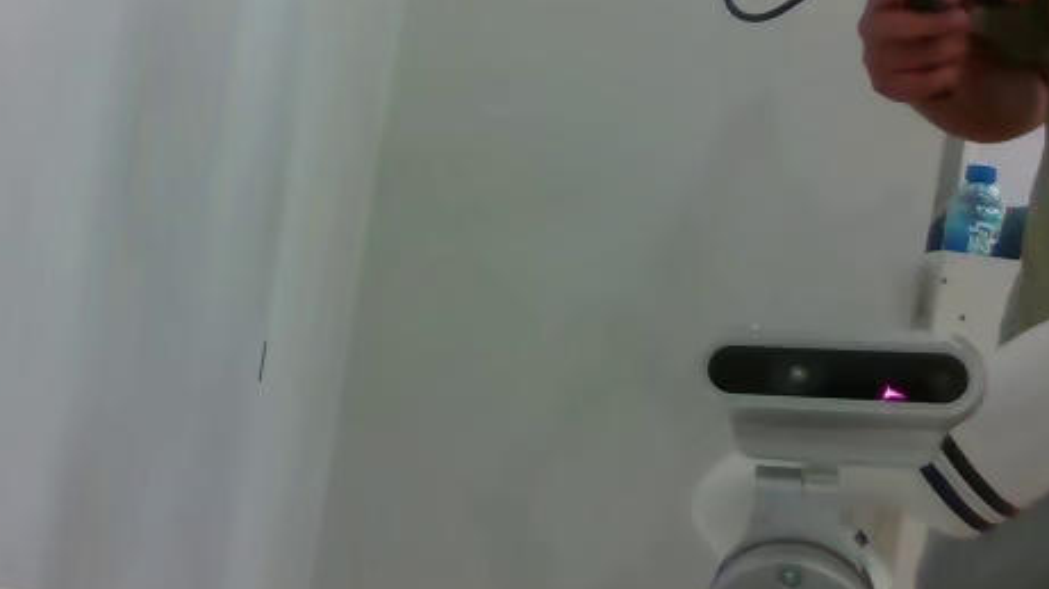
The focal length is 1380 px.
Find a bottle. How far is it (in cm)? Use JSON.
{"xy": [975, 217], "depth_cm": 148.2}
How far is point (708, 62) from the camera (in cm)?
147.9
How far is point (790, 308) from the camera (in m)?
1.49
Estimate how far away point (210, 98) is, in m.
1.02
